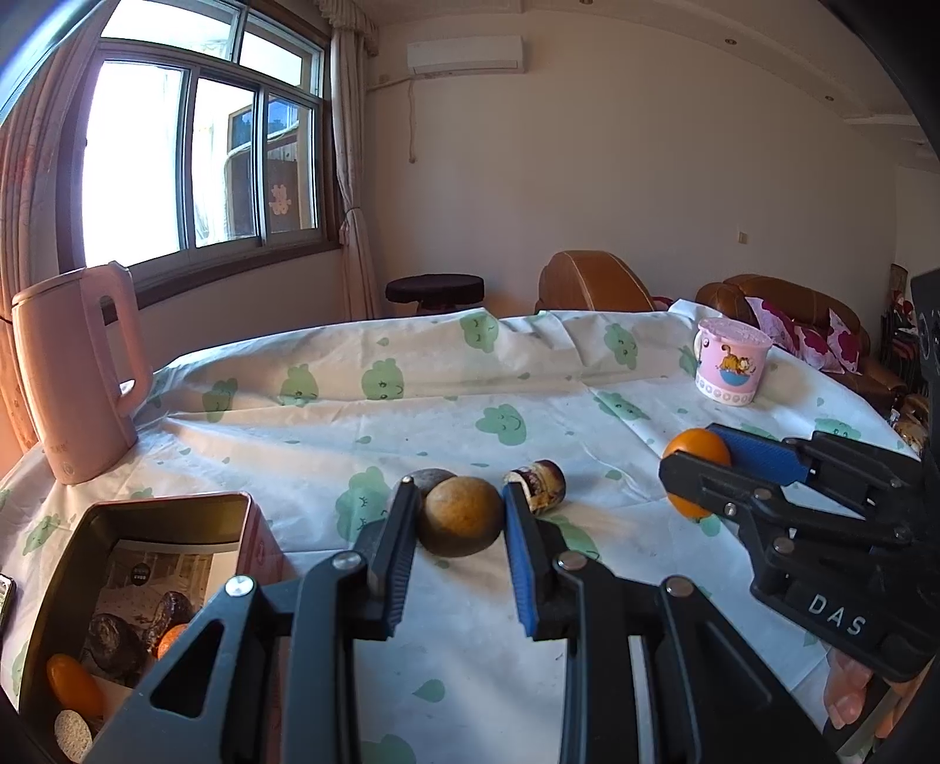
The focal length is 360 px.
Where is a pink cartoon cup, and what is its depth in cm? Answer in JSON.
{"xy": [732, 348], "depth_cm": 31.4}
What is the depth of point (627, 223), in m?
2.072
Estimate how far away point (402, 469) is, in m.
0.255
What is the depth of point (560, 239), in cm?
221.2
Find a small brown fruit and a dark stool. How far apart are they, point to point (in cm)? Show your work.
Small brown fruit: at (462, 518), depth ≈ 10.2 cm
Dark stool: at (439, 292), depth ≈ 197.0 cm
Offset in the image plane ≈ 66.3 cm
Depth offset = 197.0 − 10.2 = 186.8 cm
Distance = √(offset in the image plane² + depth offset²) = √(66.3² + 186.8²) = 198.2 cm
